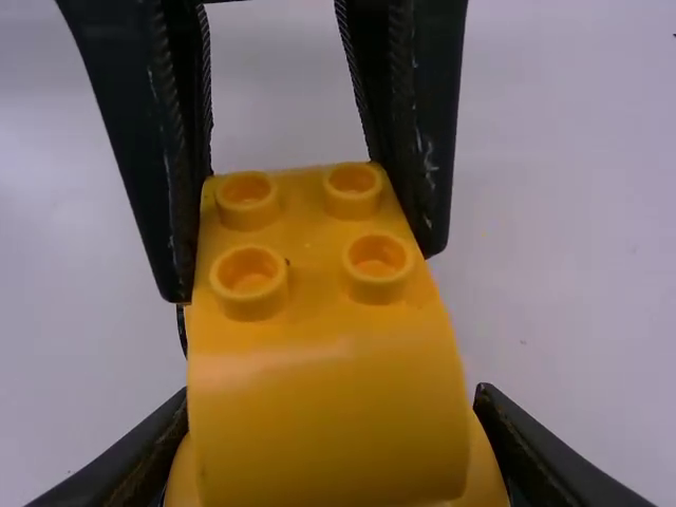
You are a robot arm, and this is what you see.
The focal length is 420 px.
> If I'm looking through this camera, how far away is point <270, 173>? Answer in millimetres. Number only.
73
> How far apart, point to point, are point <66, 436> and point <36, 265>? Answer in millimetres. Number only.
66
> Hey, which is nearer the camera, point <36, 265> or point <66, 436>?
point <66, 436>
> Give an estimate of the distance between point <292, 442> and point <549, 238>. Answer in millimetres. Number only.
127
> Check whether point <585, 241> lies at a greater depth than point <292, 442>.
Yep
> Let me know whether point <549, 238> is farther from the camera than 71 millimeters.
Yep
> i need the depth for point <99, 244>
Answer in millimetres. Number only.
146
